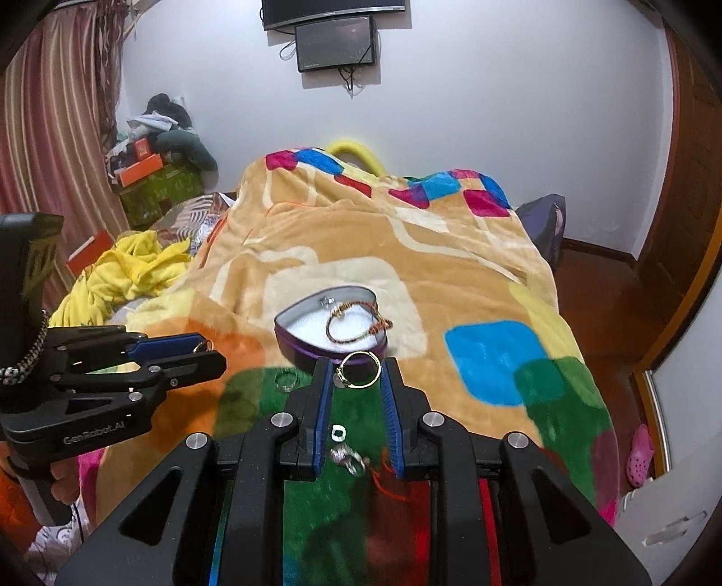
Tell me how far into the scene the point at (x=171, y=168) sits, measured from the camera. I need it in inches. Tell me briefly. The point at (x=171, y=168) appears at a camera distance of 51.7 inches.
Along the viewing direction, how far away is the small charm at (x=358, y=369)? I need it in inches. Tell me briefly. The small charm at (x=358, y=369) appears at a camera distance of 8.4 inches.
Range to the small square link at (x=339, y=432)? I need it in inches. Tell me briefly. The small square link at (x=339, y=432) is at a depth of 7.3 inches.
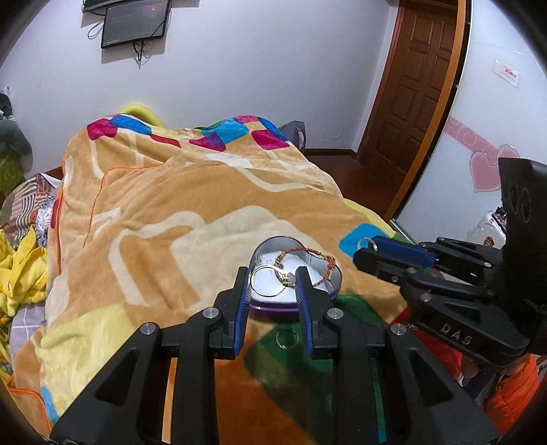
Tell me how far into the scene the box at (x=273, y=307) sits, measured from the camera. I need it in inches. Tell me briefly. The box at (x=273, y=307) appears at a camera distance of 7.0 inches.
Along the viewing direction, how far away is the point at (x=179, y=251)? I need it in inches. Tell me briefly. The point at (x=179, y=251) appears at a camera distance of 9.3 inches.
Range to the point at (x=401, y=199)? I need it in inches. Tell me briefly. The point at (x=401, y=199) is at a depth of 43.0 inches.
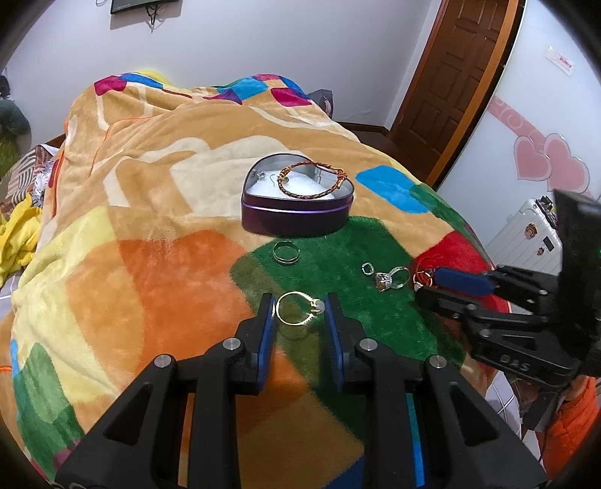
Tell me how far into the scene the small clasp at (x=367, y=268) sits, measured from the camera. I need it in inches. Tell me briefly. The small clasp at (x=367, y=268) appears at a camera distance of 7.3 inches.
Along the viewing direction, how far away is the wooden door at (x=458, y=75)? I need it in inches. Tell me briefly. The wooden door at (x=458, y=75) appears at a camera distance of 43.8 inches.
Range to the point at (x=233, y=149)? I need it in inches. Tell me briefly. The point at (x=233, y=149) is at a depth of 10.6 inches.
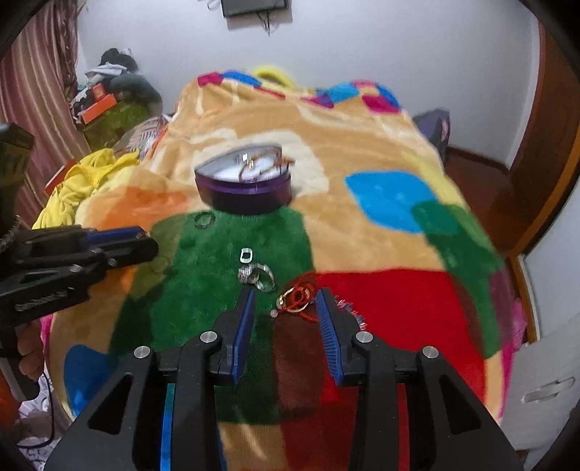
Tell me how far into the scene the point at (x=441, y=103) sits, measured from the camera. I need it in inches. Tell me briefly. The point at (x=441, y=103) appears at a camera distance of 40.6 inches.
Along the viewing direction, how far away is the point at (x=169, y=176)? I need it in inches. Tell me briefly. The point at (x=169, y=176) appears at a camera distance of 10.8 inches.
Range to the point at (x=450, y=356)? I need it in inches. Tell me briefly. The point at (x=450, y=356) is at a depth of 3.9 inches.
